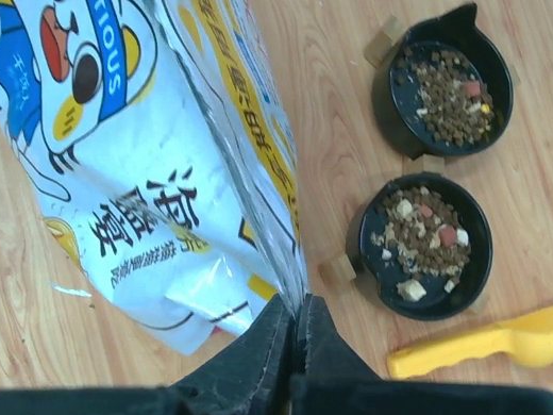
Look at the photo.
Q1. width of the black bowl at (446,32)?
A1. Approximately 13.3cm.

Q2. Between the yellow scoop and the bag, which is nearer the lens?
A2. The bag.

